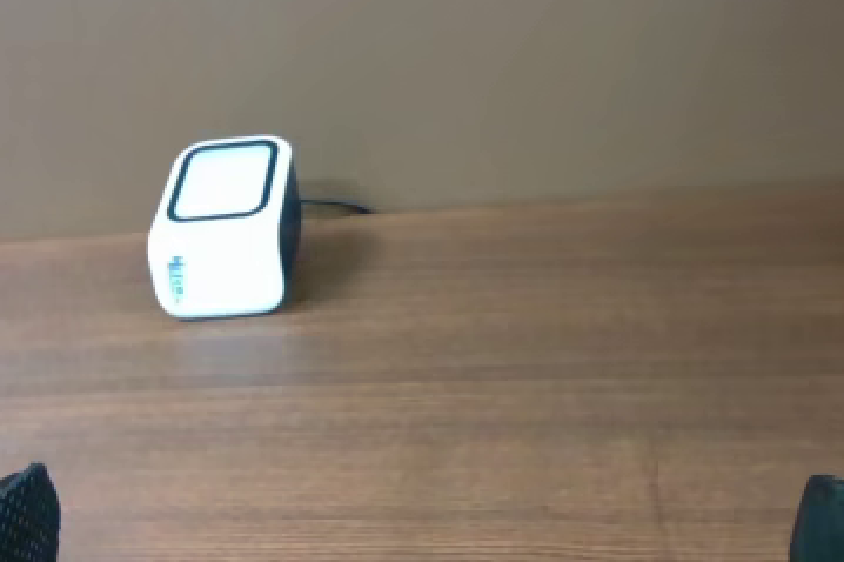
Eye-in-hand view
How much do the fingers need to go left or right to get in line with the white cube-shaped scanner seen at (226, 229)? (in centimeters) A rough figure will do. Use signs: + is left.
+13
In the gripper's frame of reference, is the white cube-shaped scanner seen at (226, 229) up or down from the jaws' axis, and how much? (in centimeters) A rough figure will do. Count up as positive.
-14
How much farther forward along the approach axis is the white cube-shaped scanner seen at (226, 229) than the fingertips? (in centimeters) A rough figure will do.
38
